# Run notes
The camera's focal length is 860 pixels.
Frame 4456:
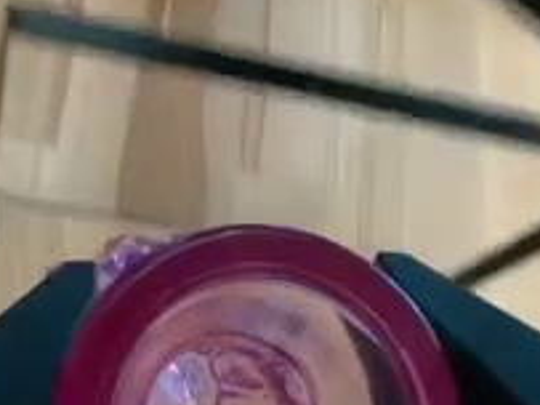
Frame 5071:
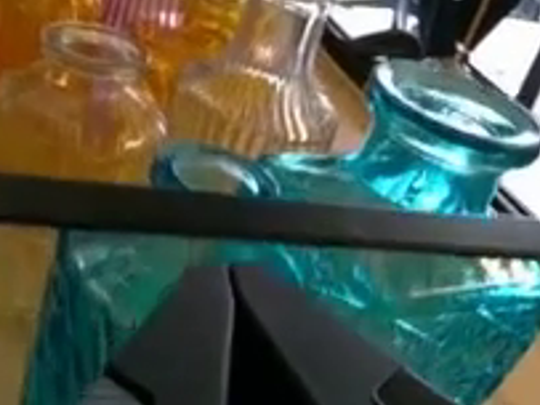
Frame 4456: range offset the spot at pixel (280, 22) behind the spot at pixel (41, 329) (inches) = 15.3
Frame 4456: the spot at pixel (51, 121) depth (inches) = 16.0
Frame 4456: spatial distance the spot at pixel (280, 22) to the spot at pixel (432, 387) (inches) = 16.1
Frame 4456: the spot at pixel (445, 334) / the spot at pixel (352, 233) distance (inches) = 14.0
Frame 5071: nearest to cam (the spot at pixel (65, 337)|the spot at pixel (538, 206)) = spot at pixel (65, 337)
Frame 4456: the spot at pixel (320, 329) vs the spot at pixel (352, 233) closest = spot at pixel (320, 329)
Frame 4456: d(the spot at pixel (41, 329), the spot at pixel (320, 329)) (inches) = 1.0
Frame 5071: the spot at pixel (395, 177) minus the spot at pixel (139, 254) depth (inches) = 1.6
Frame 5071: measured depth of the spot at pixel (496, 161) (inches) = 9.1
